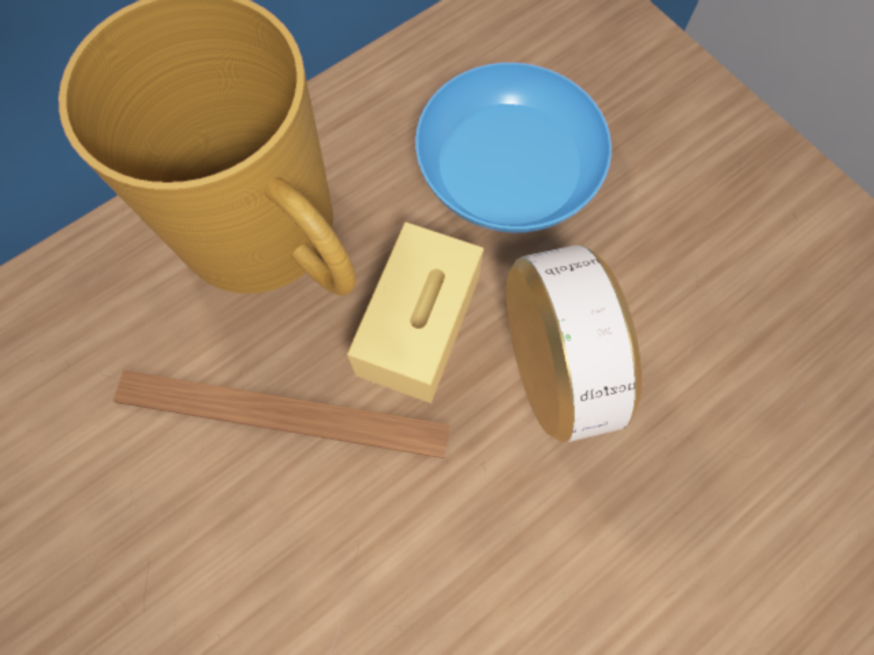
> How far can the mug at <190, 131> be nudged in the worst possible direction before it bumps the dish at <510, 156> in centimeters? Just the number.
4.9
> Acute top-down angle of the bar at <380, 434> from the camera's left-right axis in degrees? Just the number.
10
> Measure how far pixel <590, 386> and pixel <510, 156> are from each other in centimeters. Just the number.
16.9
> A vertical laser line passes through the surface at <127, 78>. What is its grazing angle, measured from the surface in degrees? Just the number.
2
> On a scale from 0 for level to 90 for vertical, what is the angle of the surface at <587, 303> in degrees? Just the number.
3
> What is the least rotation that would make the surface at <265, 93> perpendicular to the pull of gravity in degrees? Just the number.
88
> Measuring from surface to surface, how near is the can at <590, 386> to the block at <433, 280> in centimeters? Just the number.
1.6
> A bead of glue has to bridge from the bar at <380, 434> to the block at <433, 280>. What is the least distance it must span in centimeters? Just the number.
1.0
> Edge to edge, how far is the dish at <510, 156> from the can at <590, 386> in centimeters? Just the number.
2.9
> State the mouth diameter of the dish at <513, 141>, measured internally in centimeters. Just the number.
10.3
